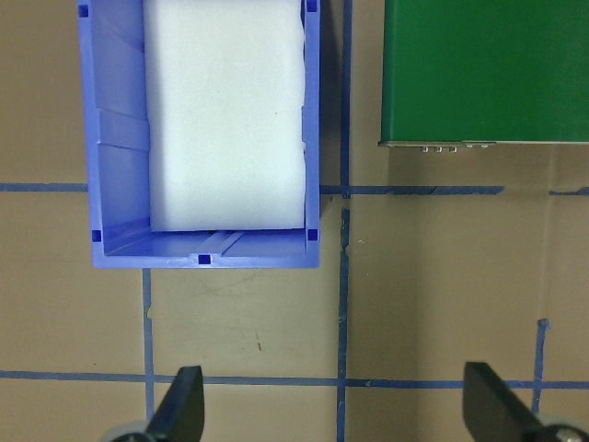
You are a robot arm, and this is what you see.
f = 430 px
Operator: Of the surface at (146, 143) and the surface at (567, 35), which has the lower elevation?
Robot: surface at (146, 143)
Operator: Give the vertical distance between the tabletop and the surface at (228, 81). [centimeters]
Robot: 3
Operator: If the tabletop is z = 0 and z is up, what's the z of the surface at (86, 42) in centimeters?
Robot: 14
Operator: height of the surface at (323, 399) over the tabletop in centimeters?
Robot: 0
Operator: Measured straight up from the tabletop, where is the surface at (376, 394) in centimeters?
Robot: 0
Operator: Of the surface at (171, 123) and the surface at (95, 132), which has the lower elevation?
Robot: surface at (171, 123)
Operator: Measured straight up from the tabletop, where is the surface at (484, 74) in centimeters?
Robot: 7
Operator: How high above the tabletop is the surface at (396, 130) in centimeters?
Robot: 7
